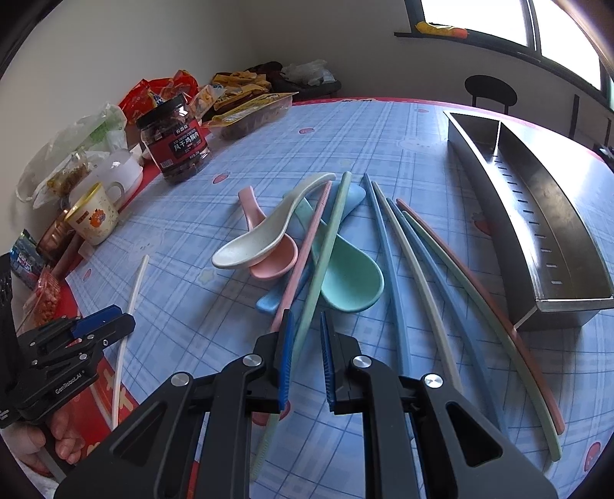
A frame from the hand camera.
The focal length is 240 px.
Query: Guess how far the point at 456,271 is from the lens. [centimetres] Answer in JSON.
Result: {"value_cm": 13.3}
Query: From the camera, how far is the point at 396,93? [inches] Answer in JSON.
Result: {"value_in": 35.7}
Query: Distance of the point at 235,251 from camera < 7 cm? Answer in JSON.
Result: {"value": false}
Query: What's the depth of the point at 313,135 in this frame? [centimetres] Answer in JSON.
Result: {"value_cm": 33.2}
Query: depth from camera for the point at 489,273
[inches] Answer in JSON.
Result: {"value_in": 5.0}
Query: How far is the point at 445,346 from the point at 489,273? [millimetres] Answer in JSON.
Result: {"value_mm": 67}
